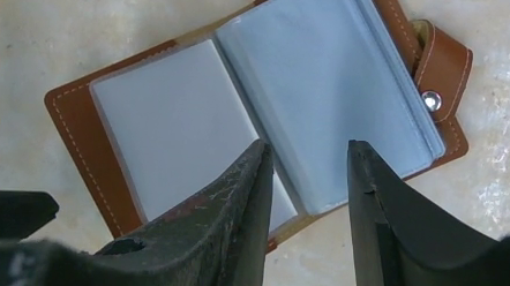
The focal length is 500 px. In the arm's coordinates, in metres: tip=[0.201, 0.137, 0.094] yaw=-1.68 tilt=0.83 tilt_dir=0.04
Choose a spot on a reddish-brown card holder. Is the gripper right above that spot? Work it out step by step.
Reddish-brown card holder: pixel (79, 130)
Spot straight below the gripper: (340, 119)
Gap right in the picture: about -0.101 m
Gap up in the picture: about -0.003 m
Picture right, in the arm's axes = (cos(yaw), sin(yaw)) = (cos(-1.68), sin(-1.68)) = (-0.109, -0.994)
Picture up, in the arm's axes = (-sin(yaw), cos(yaw)) = (0.994, -0.109)
Move = gap right * picture right + gap up * picture up = -0.101 * (-0.109, -0.994) + (-0.003) * (0.994, -0.109) = (0.008, 0.101) m
Goal = tip + move = (0.201, 0.137) + (0.008, 0.101) = (0.209, 0.238) m
Length of the move = sqrt(0.008^2 + 0.101^2) = 0.101 m
Lined up (within 0.02 m)? 0.101 >= 0.02, so no
